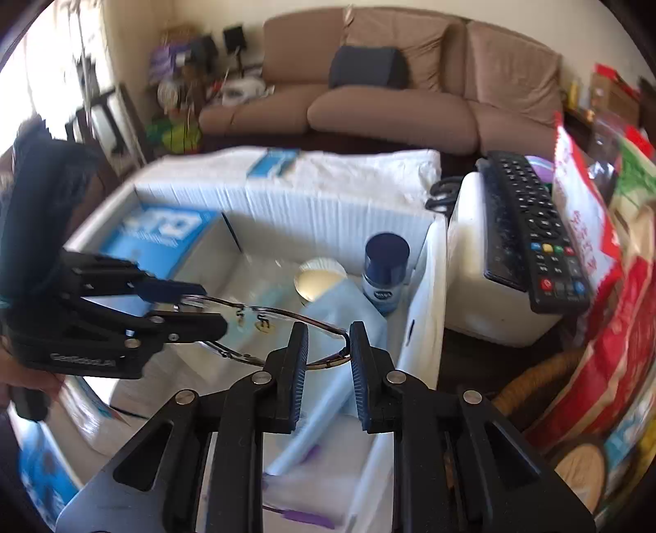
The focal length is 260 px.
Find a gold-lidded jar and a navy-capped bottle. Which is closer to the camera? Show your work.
Gold-lidded jar: at (318, 283), depth ≈ 22.8 cm
Navy-capped bottle: at (386, 267), depth ≈ 17.8 cm
Comparison: 17.8 < 22.8
Answer: navy-capped bottle
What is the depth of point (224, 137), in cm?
101.3
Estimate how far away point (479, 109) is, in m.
0.768
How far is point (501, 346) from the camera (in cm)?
20.8
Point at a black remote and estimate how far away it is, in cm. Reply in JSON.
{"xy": [533, 230], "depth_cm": 13.6}
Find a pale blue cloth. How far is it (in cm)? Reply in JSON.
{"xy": [349, 312], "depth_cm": 21.4}
